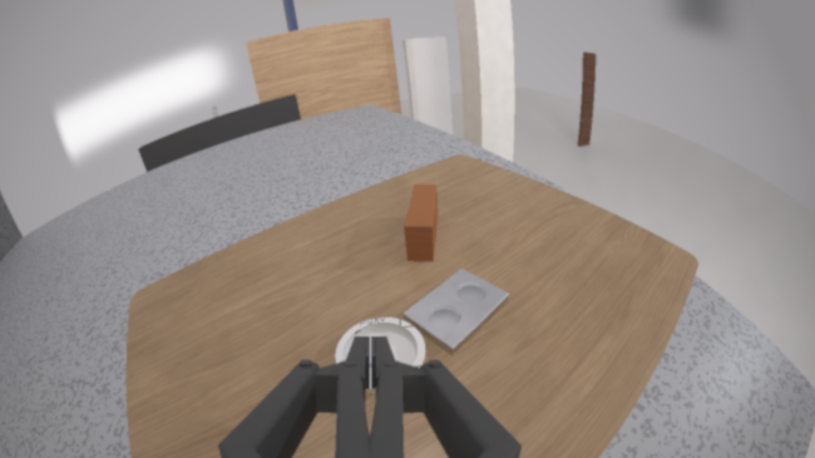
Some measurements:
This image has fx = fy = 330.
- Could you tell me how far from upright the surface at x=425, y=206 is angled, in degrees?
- 90 degrees.
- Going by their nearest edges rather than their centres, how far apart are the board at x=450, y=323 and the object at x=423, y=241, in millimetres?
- 31 millimeters.
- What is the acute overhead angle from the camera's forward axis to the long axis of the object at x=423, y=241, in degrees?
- 10 degrees.
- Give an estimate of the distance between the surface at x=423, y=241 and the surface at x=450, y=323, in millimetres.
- 82 millimeters.
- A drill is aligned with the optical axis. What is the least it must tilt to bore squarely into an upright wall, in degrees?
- 32 degrees.
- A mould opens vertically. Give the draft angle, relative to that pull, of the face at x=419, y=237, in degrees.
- 0 degrees.
